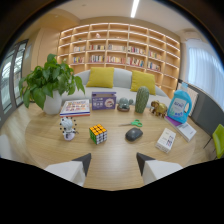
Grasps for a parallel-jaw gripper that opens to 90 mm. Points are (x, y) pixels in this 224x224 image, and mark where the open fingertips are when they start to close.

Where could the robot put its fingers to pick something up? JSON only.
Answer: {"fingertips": [[129, 129], [141, 140]]}

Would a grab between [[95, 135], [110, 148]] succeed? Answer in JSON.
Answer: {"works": false, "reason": "finger_hits_object"}

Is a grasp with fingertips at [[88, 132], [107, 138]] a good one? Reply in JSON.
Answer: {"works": true}

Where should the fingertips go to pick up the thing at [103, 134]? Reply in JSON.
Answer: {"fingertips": [[88, 131], [108, 137]]}

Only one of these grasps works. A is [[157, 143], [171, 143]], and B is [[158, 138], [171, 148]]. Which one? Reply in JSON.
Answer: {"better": "B", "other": "too_narrow"}

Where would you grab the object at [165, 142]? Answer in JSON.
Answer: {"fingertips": [[159, 136], [172, 144]]}

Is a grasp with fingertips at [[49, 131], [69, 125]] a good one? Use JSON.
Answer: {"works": false, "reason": "finger_hits_object"}

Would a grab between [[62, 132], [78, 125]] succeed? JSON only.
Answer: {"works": false, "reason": "misses"}

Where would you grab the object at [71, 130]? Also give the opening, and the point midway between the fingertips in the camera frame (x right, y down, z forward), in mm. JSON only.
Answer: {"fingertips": [[59, 127], [74, 121]], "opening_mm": 72, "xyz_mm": [-184, 48, 320]}

